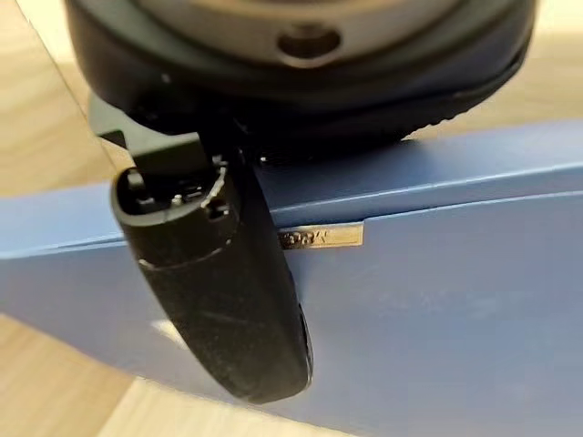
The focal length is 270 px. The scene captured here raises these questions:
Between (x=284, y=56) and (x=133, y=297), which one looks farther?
(x=133, y=297)

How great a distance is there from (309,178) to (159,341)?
4.42 inches

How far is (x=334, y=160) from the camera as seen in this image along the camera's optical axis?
9.2 centimetres

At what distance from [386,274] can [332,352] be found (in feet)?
0.168

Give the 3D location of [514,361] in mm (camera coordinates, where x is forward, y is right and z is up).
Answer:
(132, 107, -64)

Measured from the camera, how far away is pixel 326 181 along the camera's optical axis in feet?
0.287

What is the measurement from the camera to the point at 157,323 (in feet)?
0.416

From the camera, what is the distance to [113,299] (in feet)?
0.382

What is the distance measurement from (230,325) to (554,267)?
0.365 feet

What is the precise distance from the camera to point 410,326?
4.76 inches

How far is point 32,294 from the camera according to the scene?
11.6cm

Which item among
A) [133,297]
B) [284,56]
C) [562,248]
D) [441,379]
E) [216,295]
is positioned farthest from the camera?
[441,379]

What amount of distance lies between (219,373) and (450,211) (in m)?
0.087

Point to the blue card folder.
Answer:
(437, 301)

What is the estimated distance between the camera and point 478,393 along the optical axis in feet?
0.493

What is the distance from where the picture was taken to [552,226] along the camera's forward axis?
0.283 feet

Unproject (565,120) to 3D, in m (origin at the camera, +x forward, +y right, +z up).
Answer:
(0.087, 0.087, 0.034)

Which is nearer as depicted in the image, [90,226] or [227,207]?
[227,207]
